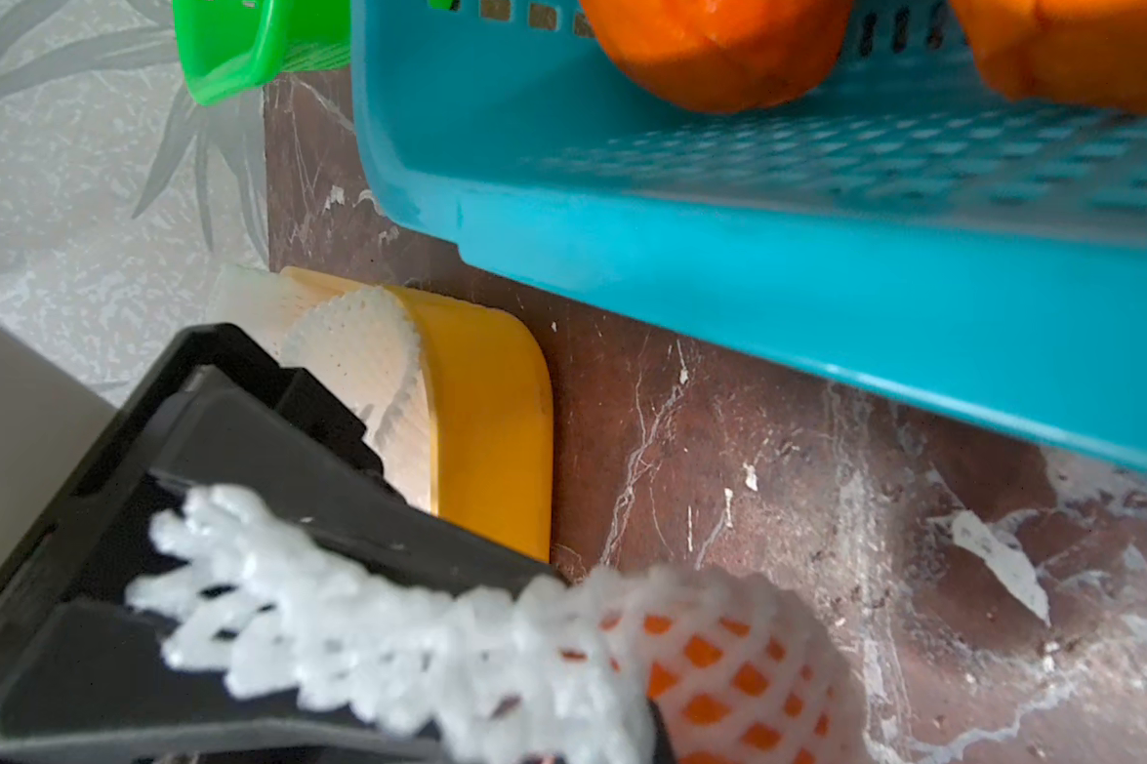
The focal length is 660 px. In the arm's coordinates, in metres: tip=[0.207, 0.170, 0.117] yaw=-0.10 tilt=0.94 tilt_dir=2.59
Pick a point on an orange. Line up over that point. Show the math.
Orange: at (747, 721)
Spot straight below the gripper: (958, 537)
Offset right in the image ≈ 0.011 m (as if seen from straight overhead; perspective puts the point's pixel left of the landing spot)
Offset up in the image ≈ -0.001 m
Image right, in the arm's axes = (cos(yaw), sin(yaw)) = (cos(-0.10), sin(-0.10)) = (0.995, -0.100)
Image up, in the arm's axes = (-sin(yaw), cos(yaw)) = (0.100, 0.995)
Move = offset right × image right + offset up × image up = 0.011 × (0.995, -0.100) + (-0.001) × (0.100, 0.995) = (0.011, -0.002) m
New position = tip + move = (0.207, 0.170) + (0.011, -0.002) = (0.218, 0.168) m
Length of the move = √(0.011² + (-0.002)²) = 0.011 m
Already lined up (within 0.02 m)? 0.011 < 0.02, so yes
